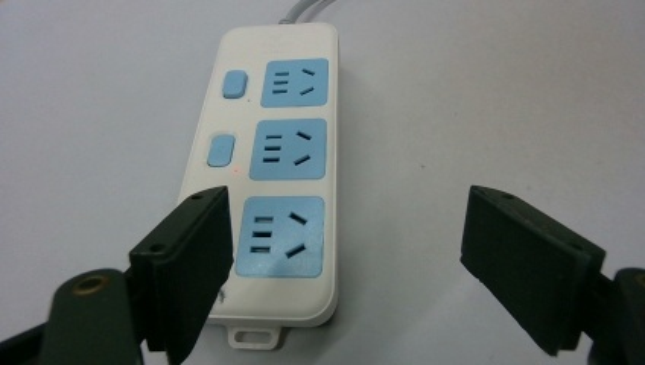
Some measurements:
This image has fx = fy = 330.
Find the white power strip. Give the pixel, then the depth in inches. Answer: (266, 163), 6.0 in
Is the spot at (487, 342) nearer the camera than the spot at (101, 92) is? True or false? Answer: true
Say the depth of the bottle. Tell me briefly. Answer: I don't see any bottle in this image.
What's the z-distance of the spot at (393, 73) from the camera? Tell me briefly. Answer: The spot at (393, 73) appears at a camera distance of 8.4 in.
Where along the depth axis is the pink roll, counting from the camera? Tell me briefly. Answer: I can't see the pink roll here.
